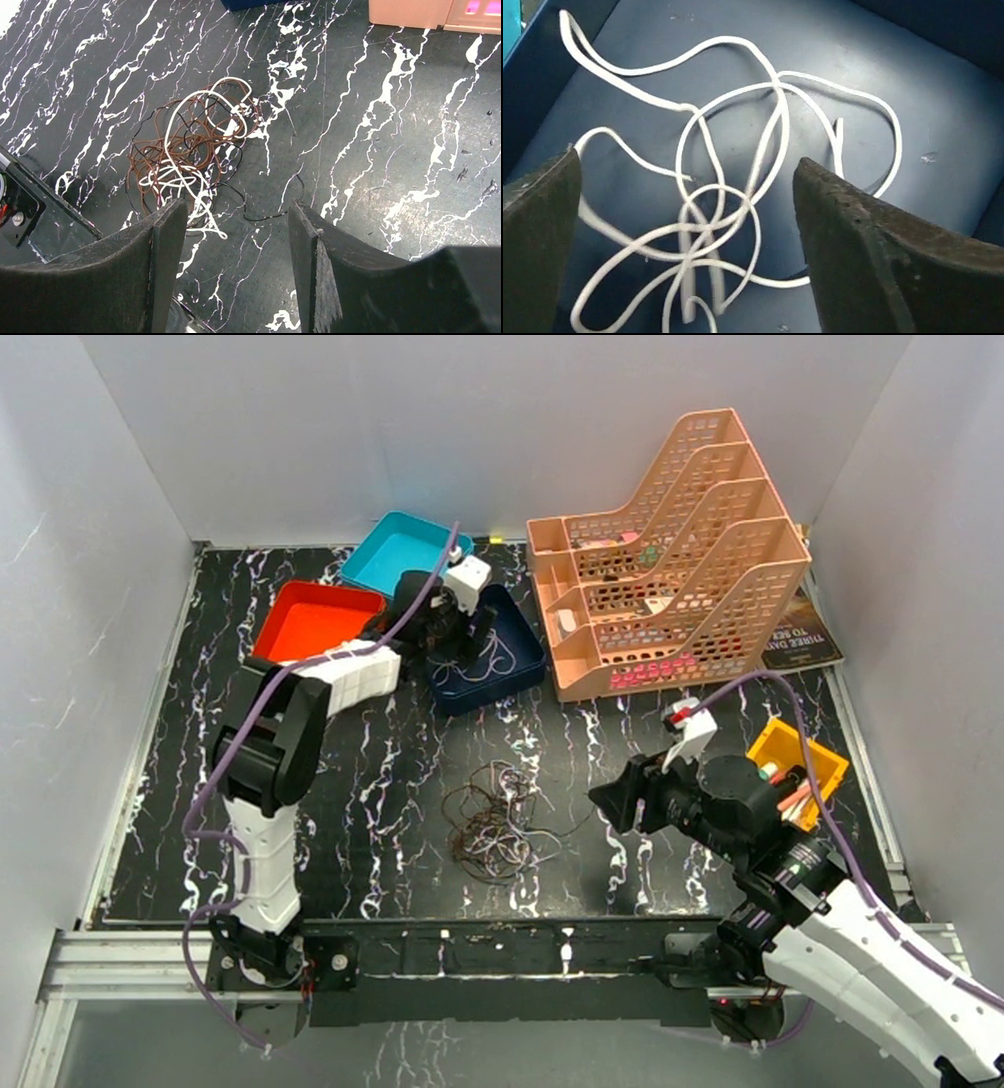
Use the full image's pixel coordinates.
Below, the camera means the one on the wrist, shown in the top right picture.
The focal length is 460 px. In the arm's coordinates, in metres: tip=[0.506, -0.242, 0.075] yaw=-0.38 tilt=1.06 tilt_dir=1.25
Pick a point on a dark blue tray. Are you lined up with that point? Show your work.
Dark blue tray: at (928, 11)
Where the gripper would land if lowered straight down: (697, 172)
Gap right in the image ≈ 0.092 m
Gap up in the image ≈ 0.060 m
Image right, in the arm's axes = (cos(yaw), sin(yaw)) = (cos(-0.38), sin(-0.38)) = (0.929, -0.371)
Image up, in the arm's axes = (-sin(yaw), cos(yaw)) = (0.371, 0.929)
Move = gap right × image right + gap up × image up = 0.092 × (0.929, -0.371) + 0.060 × (0.371, 0.929) = (0.108, 0.022) m
Goal = tip + move = (0.506, -0.242) + (0.108, 0.022) = (0.614, -0.220) m
Distance to move = √(0.108² + 0.022²) = 0.110 m
Lined up (within 0.02 m)? 0.110 ≥ 0.02, so no
